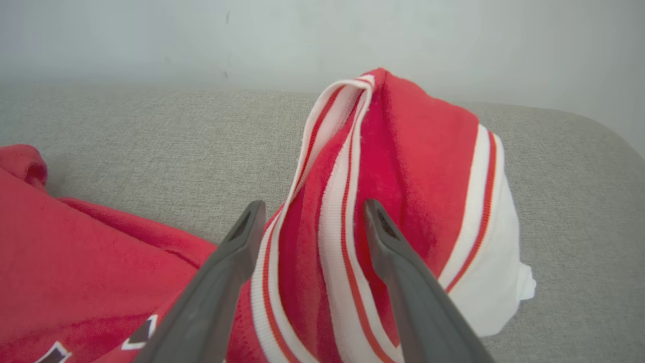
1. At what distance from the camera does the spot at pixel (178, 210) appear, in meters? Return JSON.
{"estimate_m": 0.175}
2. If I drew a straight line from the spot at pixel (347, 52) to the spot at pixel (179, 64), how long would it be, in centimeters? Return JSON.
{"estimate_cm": 27.3}
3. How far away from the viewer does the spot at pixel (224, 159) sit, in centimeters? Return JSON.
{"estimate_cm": 20.2}
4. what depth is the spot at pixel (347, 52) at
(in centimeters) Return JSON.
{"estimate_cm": 37.0}
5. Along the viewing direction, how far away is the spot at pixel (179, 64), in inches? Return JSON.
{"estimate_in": 15.6}
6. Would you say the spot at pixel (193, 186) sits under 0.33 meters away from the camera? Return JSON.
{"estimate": true}
